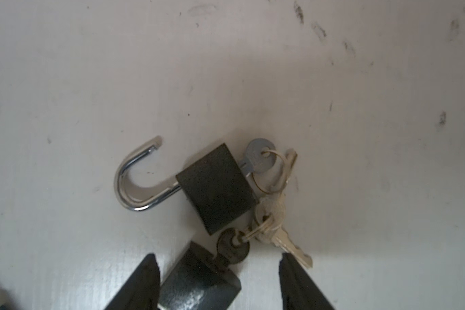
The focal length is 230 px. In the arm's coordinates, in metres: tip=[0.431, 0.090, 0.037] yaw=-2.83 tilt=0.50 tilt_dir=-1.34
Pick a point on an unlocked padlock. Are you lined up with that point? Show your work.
Unlocked padlock: pixel (214, 186)
Where the gripper would land: (215, 246)
Gap right in the image ~ -0.001 m
Gap up in the image ~ 0.029 m
Image right, in the arm's axes = (cos(yaw), sin(yaw)) = (cos(-2.83), sin(-2.83)) = (-0.952, -0.307)
Image up, in the arm's axes = (-sin(yaw), cos(yaw)) = (0.307, -0.952)
Move = gap right * image right + gap up * image up = -0.001 * (-0.952, -0.307) + 0.029 * (0.307, -0.952) = (0.010, -0.027) m
Target = tip + move = (0.431, 0.090) + (0.010, -0.027) = (0.441, 0.063) m
Distance to move = sqrt(0.010**2 + (-0.027)**2) = 0.029 m
Lined up (within 0.02 m)? 0.029 >= 0.02, so no
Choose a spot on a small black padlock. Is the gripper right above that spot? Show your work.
Small black padlock: pixel (198, 294)
Where the gripper would land: (215, 246)
Gap right in the image ~ -0.008 m
Gap up in the image ~ -0.019 m
Image right, in the arm's axes = (cos(yaw), sin(yaw)) = (cos(-2.83), sin(-2.83)) = (-0.952, -0.307)
Image up, in the arm's axes = (-sin(yaw), cos(yaw)) = (0.307, -0.952)
Move = gap right * image right + gap up * image up = -0.008 * (-0.952, -0.307) + (-0.019) * (0.307, -0.952) = (0.002, 0.021) m
Target = tip + move = (0.431, 0.090) + (0.002, 0.021) = (0.433, 0.111) m
Distance to move = sqrt(0.002**2 + 0.021**2) = 0.021 m
Lined up (within 0.02 m)? 0.021 >= 0.02, so no
